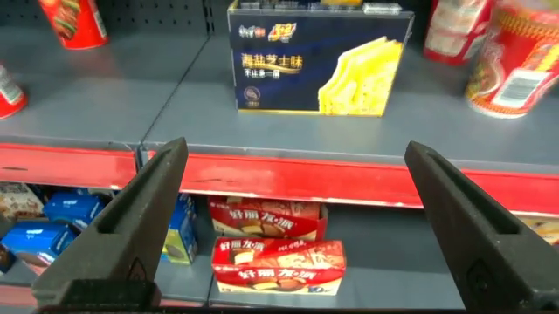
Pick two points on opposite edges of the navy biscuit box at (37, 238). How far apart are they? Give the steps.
True size ≈ 8.2 cm
Edges: (20, 259), (51, 223)
Size in the image = √((51 - 20)² + (259 - 223)²) = 48 px
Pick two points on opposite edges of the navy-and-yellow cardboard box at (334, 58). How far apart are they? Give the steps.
True size ≈ 16.6 cm
Edges: (232, 55), (398, 61)
Size in the image = √((398 - 232)² + (61 - 55)²) = 166 px
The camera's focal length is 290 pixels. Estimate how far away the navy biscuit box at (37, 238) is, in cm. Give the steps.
Distance = focal length · true size / size in the image = 290 · 8.2 / 48 = 49.5 cm
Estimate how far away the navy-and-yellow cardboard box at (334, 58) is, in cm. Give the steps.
Distance = focal length · true size / size in the image = 290 · 16.6 / 166 = 29.0 cm
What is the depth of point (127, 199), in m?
0.086
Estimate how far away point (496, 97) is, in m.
0.312
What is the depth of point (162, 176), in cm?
9.8
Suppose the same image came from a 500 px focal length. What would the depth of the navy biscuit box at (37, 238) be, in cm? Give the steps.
Distance = focal length · true size / size in the image = 500 · 8.2 / 48 = 85.4 cm
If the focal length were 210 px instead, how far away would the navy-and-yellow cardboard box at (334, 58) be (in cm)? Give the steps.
Distance = focal length · true size / size in the image = 210 · 16.6 / 166 = 21.0 cm
